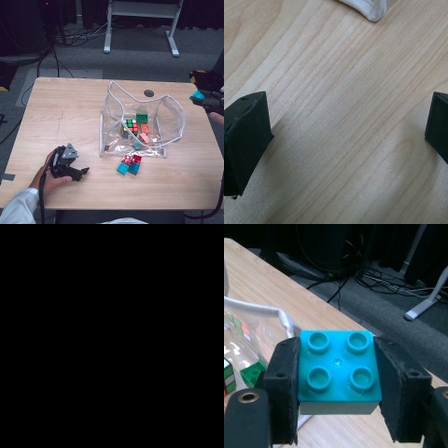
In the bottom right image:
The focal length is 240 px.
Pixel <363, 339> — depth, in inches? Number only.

4.2

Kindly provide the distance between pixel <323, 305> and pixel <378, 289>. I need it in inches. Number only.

56.9

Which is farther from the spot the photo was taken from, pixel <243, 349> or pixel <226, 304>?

pixel <243, 349>

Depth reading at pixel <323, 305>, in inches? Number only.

21.2

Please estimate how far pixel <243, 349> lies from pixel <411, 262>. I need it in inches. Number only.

75.1

